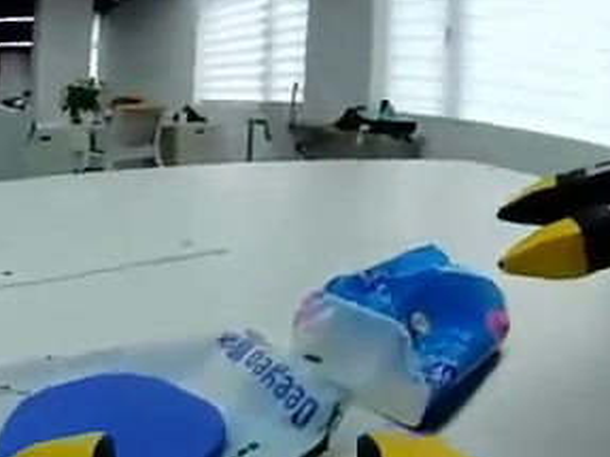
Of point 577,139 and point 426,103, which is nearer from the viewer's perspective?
point 577,139

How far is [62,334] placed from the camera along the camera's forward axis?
275mm

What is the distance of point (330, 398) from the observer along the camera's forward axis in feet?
0.655

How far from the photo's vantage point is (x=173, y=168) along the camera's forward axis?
1.040 m

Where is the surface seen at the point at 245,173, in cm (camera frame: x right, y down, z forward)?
(-14.0, -13.0, 105.3)

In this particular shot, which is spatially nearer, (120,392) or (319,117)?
(120,392)

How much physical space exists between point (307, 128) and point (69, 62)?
170.45 inches

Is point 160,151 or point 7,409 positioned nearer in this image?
point 7,409

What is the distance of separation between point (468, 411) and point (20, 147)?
4.907 ft

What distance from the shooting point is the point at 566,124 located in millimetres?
1917

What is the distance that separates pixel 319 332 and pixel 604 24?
7.488 ft

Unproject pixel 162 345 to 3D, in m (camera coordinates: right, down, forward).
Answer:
(-0.082, 0.068, 0.247)

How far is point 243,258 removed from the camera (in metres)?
0.471

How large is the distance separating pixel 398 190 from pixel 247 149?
2594mm

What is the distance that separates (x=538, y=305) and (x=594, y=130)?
6.275ft

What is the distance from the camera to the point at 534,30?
77.42 inches

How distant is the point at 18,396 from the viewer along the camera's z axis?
0.178 metres

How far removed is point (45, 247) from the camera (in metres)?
0.437

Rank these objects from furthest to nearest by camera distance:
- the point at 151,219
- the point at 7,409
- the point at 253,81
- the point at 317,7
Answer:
the point at 253,81, the point at 317,7, the point at 151,219, the point at 7,409

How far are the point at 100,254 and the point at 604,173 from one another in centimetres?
45.5

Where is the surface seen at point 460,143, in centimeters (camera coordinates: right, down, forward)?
(87.6, -47.0, 239.4)

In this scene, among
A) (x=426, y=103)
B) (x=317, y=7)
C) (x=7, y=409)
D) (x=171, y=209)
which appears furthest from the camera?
(x=317, y=7)

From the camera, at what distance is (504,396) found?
25.4 centimetres
